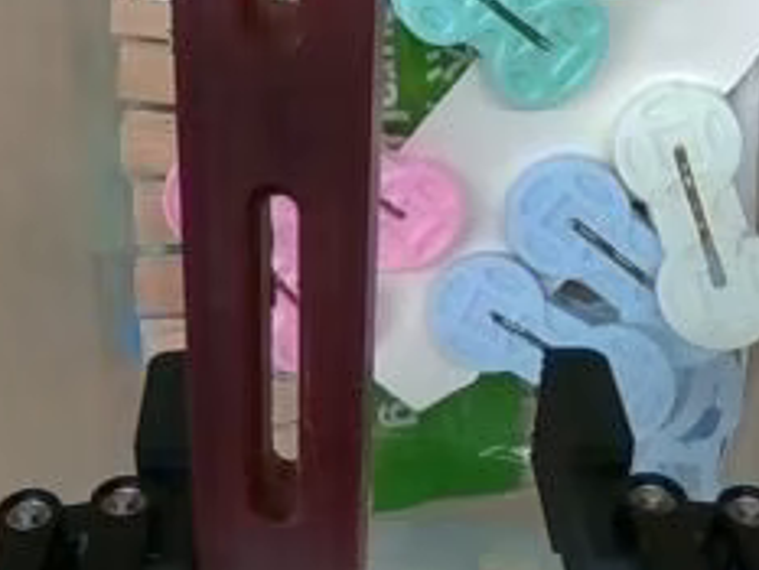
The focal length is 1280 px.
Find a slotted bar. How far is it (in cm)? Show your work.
Position in the image: (272, 86)
Endpoints: (177, 87), (376, 87)
Size in the image = 376 − 177 = 199 px
Real size ≈ 1.7 cm
Depth = focal length × real size / size in the image = 1280 × 1.7 / 199 = 10.9 cm
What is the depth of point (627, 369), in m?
0.251
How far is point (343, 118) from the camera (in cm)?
11.2
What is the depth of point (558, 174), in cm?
24.7
